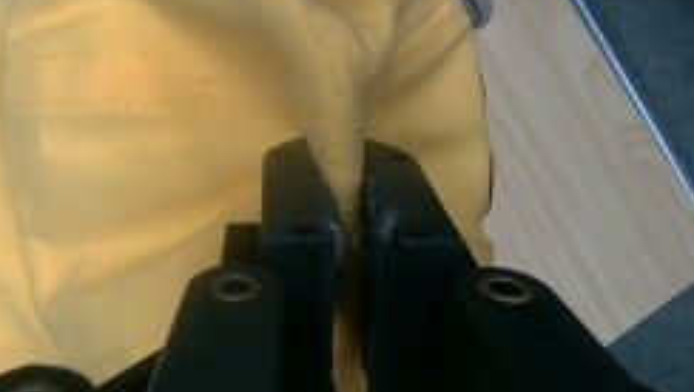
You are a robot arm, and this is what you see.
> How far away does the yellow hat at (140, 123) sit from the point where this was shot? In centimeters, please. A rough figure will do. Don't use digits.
Thirteen centimetres
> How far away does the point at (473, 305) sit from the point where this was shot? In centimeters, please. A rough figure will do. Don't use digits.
Seven centimetres
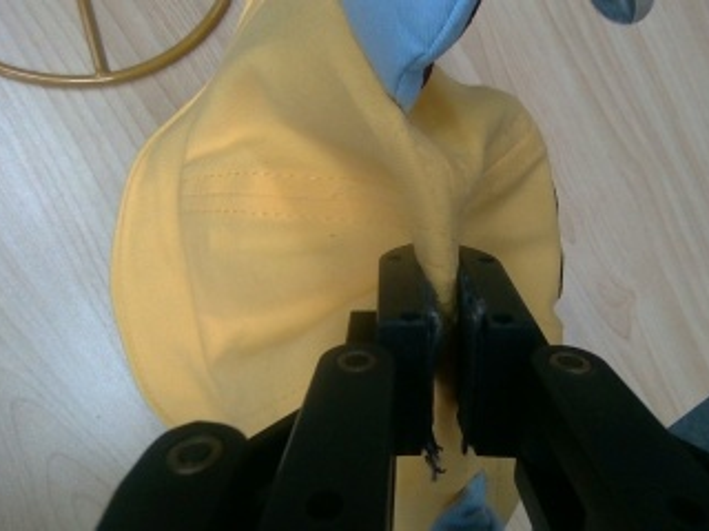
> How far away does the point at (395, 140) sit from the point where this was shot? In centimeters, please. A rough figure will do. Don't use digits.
Ten centimetres
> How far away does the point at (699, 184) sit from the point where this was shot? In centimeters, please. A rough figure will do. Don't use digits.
Twenty-nine centimetres
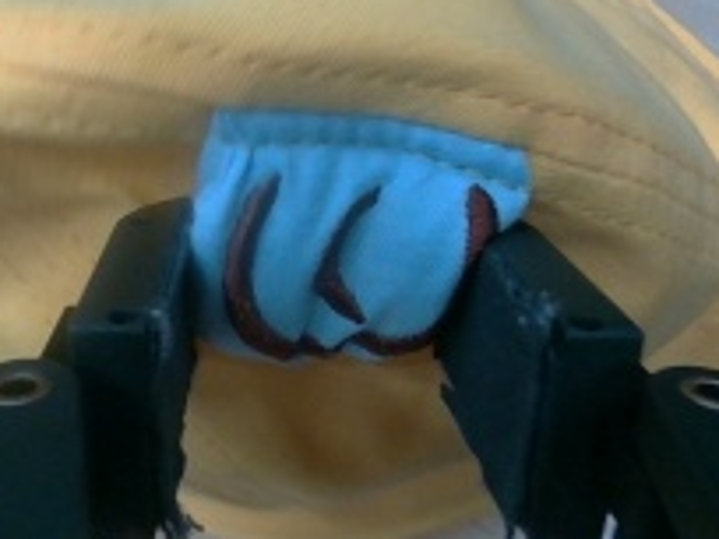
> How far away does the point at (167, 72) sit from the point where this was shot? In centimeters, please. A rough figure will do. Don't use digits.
Nine centimetres
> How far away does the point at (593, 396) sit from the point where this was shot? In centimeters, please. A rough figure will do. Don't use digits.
Eight centimetres
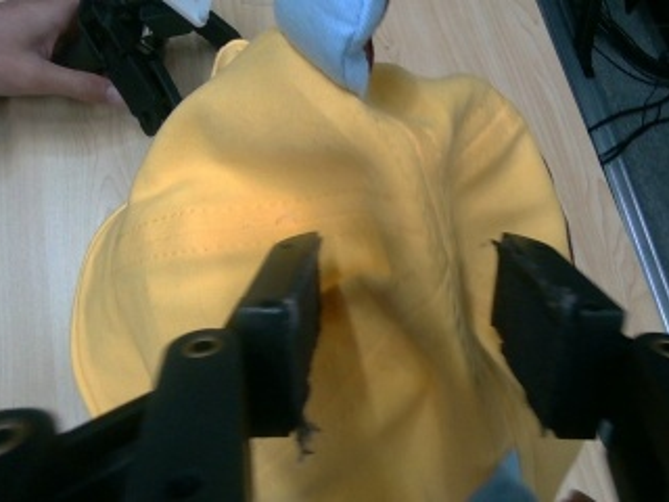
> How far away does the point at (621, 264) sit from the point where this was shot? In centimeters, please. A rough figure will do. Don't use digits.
Forty-three centimetres
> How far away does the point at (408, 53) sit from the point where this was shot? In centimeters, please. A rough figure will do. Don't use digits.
Forty-six centimetres
